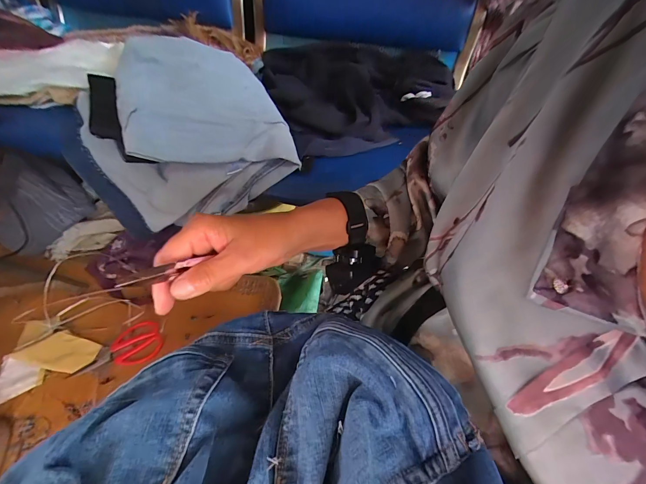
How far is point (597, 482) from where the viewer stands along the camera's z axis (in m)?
0.167

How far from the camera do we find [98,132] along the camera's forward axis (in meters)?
0.433

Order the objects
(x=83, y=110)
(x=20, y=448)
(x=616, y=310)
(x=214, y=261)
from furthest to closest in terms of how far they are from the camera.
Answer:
(x=20, y=448), (x=83, y=110), (x=214, y=261), (x=616, y=310)

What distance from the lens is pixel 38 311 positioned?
72.9 centimetres

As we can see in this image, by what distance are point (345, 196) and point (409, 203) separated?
7.3 cm

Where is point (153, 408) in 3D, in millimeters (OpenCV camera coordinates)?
(-107, 105, 194)

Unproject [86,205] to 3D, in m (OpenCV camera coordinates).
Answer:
(-0.649, -0.101, 0.837)

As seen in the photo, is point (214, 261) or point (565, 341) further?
point (214, 261)

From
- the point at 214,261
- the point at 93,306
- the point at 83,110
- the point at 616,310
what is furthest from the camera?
the point at 93,306

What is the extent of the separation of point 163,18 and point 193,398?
91.3cm

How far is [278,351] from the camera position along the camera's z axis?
27.2 cm

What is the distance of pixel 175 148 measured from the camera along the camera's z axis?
441 mm

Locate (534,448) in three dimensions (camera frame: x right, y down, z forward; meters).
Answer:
(0.126, 0.123, 0.182)

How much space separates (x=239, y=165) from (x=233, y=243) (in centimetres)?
27.5

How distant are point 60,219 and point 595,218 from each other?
3.475ft

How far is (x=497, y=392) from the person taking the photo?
0.647 ft

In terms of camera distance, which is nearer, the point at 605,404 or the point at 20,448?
the point at 605,404

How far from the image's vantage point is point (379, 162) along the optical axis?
58.9 cm

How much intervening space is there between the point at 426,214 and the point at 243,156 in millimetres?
288

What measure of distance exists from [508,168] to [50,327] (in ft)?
3.122

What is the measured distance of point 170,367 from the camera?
234 millimetres

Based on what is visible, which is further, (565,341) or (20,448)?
(20,448)

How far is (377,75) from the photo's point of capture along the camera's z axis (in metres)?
0.741
